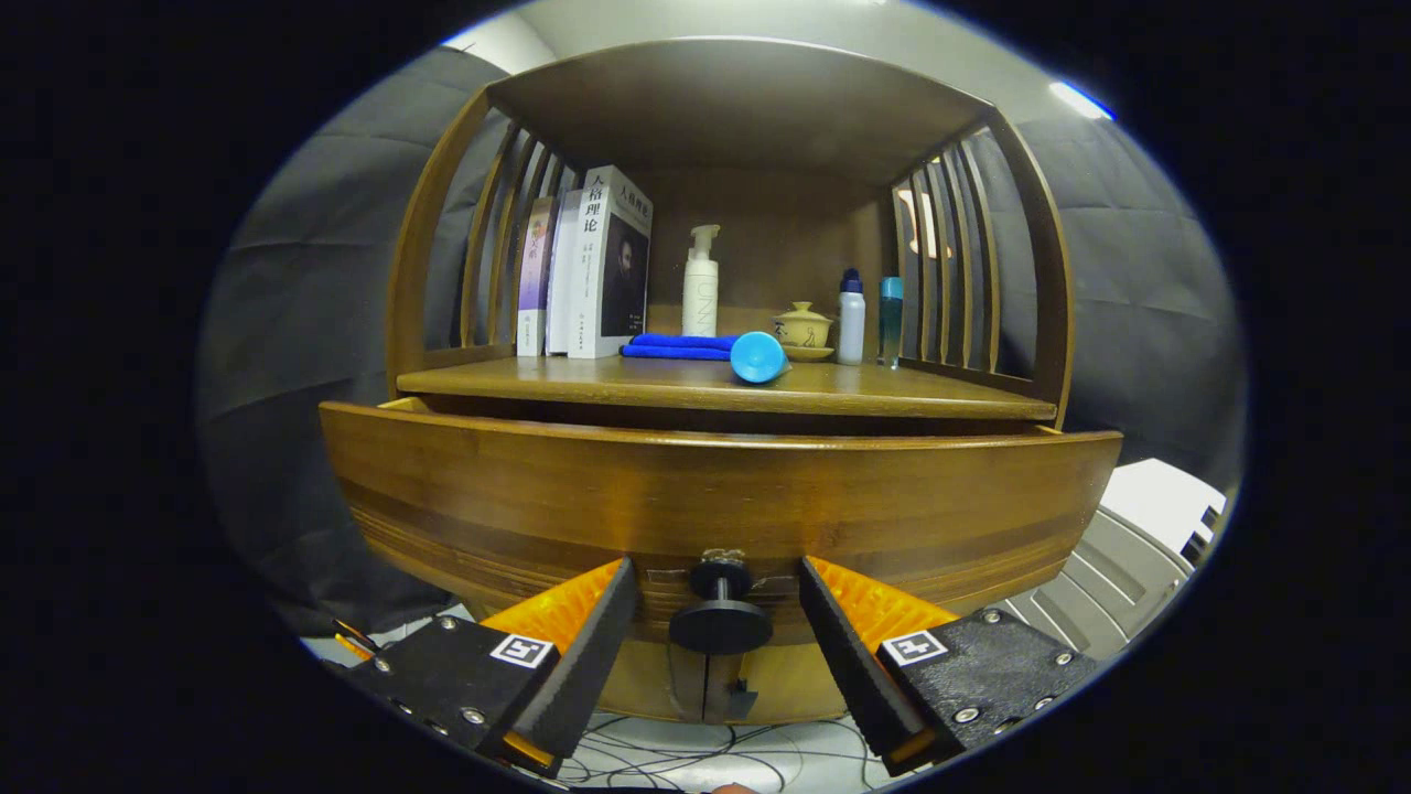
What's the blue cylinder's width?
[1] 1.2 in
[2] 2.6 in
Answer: [1]
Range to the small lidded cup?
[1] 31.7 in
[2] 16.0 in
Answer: [2]
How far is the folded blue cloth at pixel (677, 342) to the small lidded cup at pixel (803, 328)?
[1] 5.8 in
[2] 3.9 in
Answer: [1]
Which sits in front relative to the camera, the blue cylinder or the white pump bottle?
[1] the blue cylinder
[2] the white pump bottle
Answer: [1]
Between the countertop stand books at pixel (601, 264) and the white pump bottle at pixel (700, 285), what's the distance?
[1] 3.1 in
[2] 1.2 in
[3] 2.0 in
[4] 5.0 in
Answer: [4]
